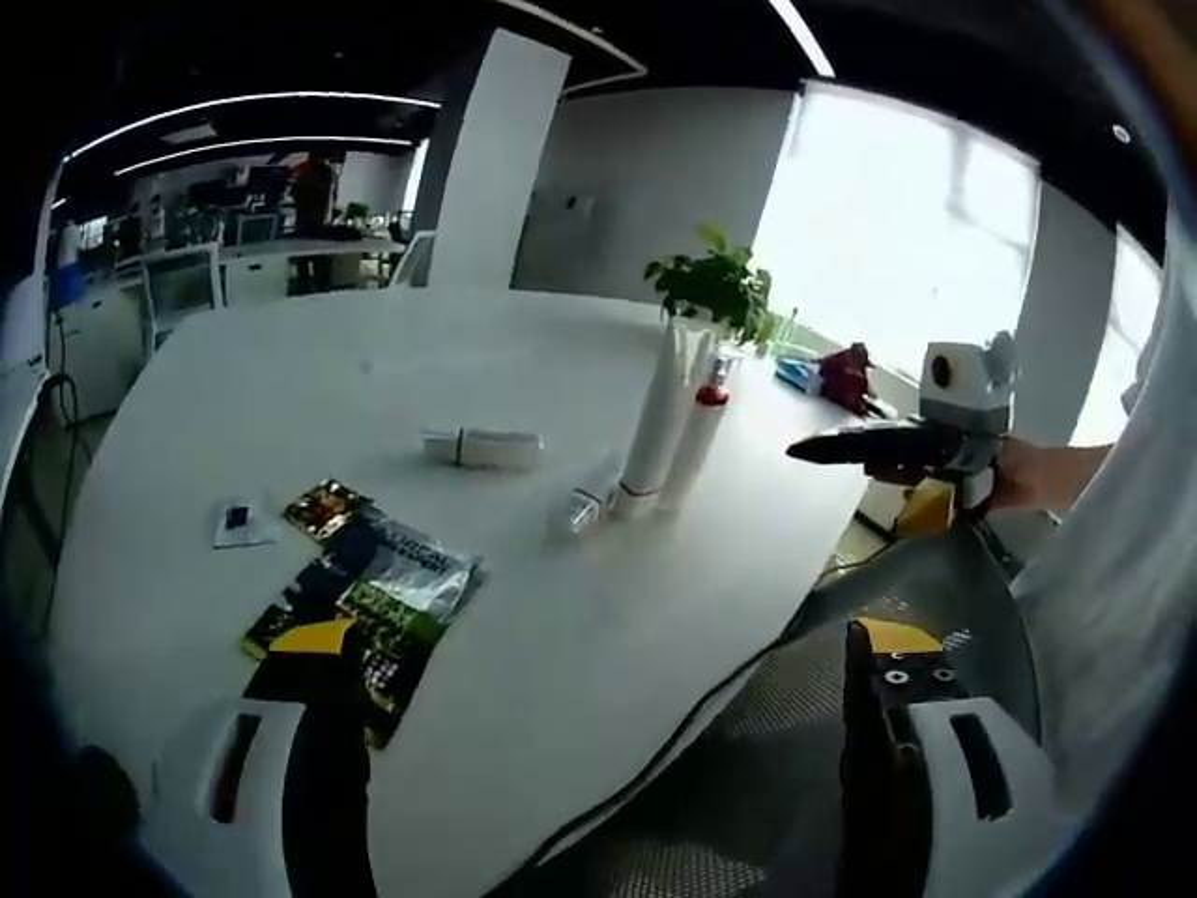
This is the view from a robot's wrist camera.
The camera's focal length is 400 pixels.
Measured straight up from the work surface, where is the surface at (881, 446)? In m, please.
0.159
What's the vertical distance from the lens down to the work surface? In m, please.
0.227
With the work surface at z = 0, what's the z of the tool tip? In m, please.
0.125
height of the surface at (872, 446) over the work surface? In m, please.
0.155
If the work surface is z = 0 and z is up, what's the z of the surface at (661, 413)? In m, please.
0.112
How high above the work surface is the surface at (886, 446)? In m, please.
0.161
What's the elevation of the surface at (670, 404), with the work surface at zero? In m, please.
0.121
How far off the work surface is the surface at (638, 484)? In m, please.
0.044
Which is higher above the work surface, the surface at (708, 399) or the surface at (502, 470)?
surface at (708, 399)
